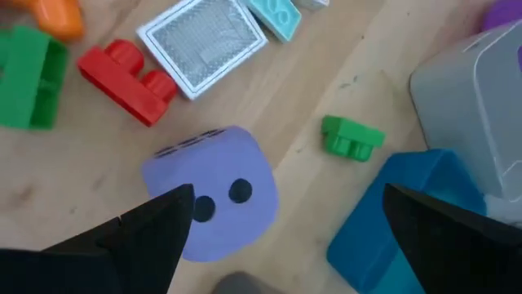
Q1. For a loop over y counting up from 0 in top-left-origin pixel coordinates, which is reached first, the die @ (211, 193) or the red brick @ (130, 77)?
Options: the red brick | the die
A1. the red brick

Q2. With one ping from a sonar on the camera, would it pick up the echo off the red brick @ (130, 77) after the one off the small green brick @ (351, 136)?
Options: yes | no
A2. no

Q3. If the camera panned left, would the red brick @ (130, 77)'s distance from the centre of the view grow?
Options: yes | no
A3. no

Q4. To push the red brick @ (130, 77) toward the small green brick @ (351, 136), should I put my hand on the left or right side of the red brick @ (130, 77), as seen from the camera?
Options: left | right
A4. left

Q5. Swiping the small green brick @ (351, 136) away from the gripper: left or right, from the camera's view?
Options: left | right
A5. right

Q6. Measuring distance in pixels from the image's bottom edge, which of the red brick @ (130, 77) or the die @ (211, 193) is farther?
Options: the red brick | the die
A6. the red brick

